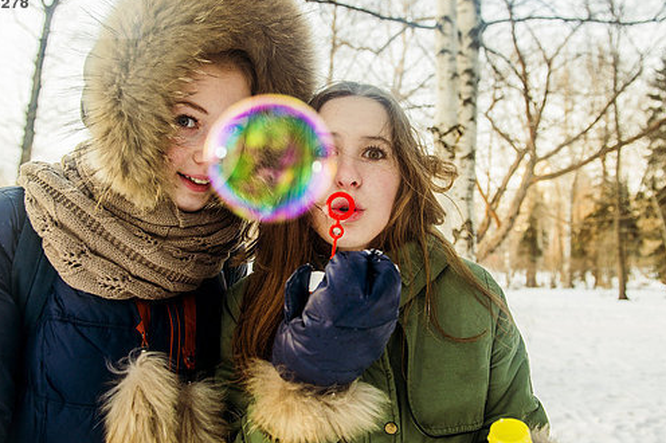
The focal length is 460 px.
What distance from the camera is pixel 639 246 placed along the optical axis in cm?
2563

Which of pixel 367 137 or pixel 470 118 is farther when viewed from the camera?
pixel 470 118

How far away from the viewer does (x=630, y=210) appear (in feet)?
71.3

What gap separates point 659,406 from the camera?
5.99 m

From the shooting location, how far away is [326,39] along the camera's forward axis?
2532 mm

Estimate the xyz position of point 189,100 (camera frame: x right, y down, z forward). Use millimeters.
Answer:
(-493, -420, 1573)

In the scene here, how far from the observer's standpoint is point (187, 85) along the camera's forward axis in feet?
5.14

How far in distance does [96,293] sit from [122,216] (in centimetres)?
27

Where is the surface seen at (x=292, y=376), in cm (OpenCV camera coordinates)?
(-11, 43, 127)

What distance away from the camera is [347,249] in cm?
167

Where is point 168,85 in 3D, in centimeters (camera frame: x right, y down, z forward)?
(-54, -45, 151)

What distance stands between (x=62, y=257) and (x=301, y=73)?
117 cm

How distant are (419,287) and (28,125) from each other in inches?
379

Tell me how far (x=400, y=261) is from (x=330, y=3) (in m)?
3.15

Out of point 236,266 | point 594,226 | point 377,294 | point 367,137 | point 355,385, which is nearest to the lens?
point 377,294

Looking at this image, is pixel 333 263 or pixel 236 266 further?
pixel 236 266

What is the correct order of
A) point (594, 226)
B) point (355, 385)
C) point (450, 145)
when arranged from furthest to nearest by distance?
point (594, 226) → point (450, 145) → point (355, 385)

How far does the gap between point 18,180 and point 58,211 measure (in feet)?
0.84

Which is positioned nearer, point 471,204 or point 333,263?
point 333,263

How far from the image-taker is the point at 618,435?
5.03 metres

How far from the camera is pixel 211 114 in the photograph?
161 centimetres

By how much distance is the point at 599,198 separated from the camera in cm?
2677

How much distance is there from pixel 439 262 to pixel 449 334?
0.87 ft
